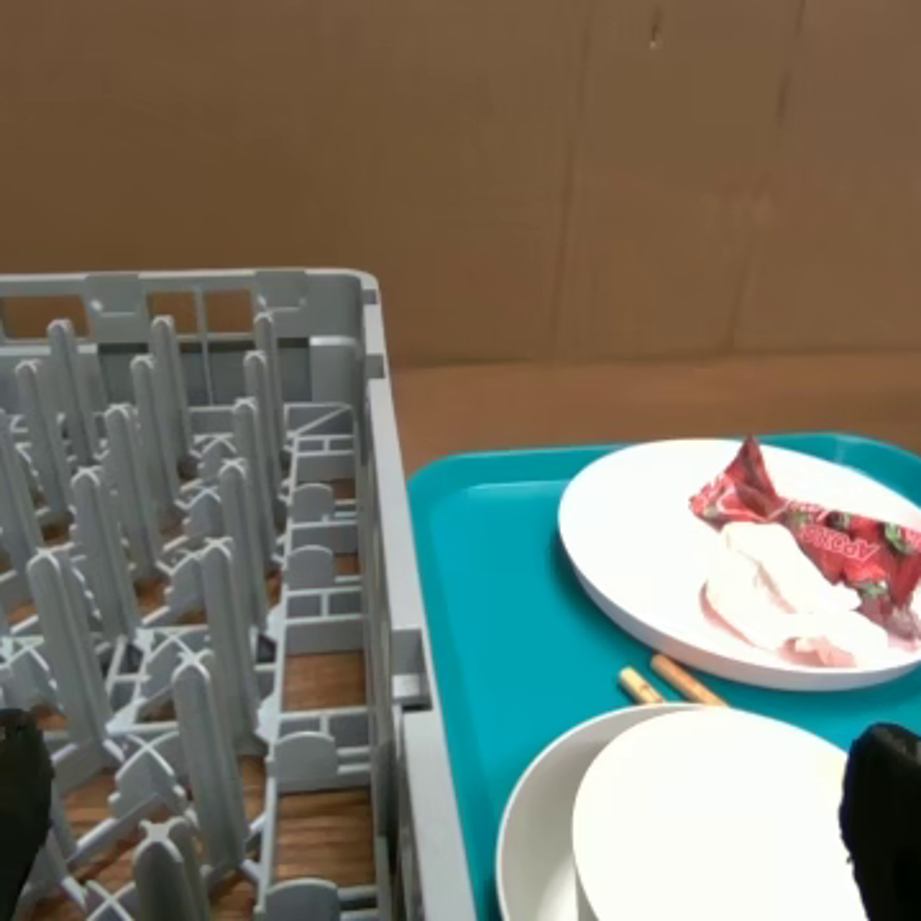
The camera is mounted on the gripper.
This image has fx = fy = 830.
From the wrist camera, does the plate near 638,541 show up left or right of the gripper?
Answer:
Right
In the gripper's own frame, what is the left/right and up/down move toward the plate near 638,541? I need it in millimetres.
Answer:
Right by 92 mm, then down by 140 mm
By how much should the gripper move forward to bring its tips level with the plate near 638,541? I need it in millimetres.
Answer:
276 mm
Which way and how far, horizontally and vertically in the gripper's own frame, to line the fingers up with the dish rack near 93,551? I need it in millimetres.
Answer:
Left by 137 mm, then down by 98 mm
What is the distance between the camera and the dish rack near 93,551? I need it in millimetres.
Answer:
318 mm
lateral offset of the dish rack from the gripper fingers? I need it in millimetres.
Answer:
Left by 137 mm
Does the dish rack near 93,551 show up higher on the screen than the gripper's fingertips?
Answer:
Yes
